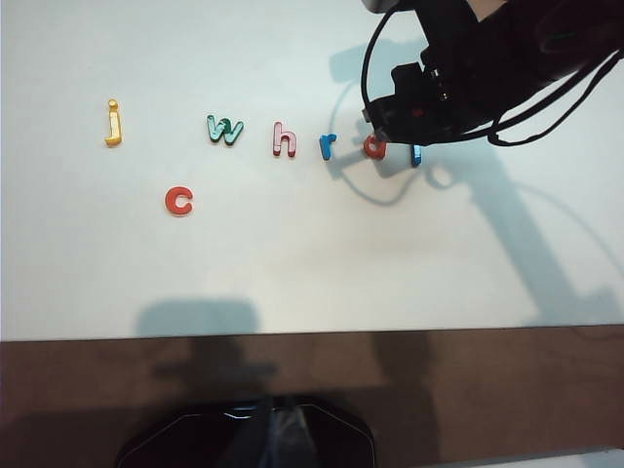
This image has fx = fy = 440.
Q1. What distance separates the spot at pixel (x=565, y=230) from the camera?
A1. 0.438 m.

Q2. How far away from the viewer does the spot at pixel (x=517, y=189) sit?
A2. 0.441 m.

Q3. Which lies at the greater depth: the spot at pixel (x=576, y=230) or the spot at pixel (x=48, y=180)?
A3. The spot at pixel (x=576, y=230).

